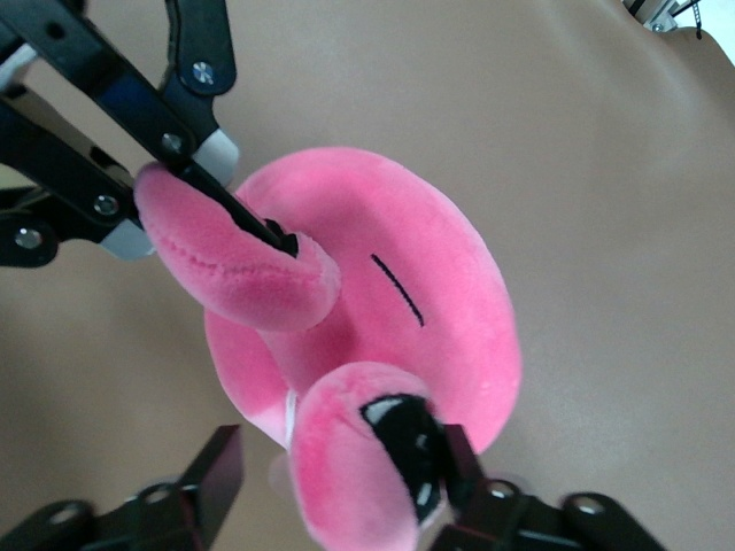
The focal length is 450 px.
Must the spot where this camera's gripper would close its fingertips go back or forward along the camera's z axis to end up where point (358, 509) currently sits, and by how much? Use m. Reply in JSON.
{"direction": "back", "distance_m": 0.030}

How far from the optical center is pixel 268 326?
6.23 inches

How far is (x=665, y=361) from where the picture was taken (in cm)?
51.2

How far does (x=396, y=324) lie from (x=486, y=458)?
431 mm

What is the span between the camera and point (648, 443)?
1.678 ft

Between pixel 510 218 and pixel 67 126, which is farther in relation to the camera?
pixel 510 218

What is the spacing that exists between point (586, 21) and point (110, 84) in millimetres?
601

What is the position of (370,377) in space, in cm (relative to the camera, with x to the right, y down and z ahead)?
(0.0, 3.4, 15.1)

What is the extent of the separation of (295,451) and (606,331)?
488 mm

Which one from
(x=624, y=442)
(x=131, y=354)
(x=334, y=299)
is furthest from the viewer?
(x=131, y=354)

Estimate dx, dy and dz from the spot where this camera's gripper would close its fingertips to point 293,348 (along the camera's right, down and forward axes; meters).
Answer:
(-0.022, -0.030, 0.025)

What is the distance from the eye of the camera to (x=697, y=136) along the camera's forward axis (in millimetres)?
518

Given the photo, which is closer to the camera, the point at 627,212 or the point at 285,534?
the point at 627,212

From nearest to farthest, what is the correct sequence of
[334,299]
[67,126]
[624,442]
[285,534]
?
[67,126] < [334,299] < [624,442] < [285,534]

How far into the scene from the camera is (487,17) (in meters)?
0.56

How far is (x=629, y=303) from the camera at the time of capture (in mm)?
521

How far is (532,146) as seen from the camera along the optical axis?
1.795 feet

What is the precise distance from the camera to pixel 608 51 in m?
0.54

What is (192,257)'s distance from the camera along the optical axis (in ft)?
0.46

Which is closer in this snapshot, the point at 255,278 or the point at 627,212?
the point at 255,278

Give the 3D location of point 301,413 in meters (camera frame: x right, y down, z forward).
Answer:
(-0.023, 0.045, 0.148)

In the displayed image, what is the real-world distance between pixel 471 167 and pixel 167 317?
45.5cm

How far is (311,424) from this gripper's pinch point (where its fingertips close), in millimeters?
27

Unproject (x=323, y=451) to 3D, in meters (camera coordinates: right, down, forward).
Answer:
(-0.015, 0.054, 0.137)

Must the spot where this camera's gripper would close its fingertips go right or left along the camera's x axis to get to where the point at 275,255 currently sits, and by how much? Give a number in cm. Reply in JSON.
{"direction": "left", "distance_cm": 2.2}

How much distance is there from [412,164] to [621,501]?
474 millimetres

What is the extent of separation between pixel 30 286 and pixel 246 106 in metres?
0.41
